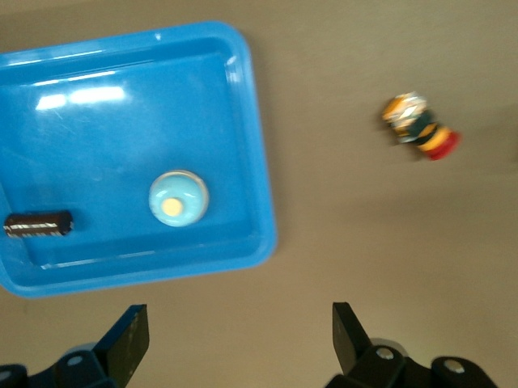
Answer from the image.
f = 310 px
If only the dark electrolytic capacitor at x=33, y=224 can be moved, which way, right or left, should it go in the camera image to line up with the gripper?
Right
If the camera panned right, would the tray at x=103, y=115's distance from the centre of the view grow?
Yes
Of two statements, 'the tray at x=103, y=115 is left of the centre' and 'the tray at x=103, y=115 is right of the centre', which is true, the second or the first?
The first
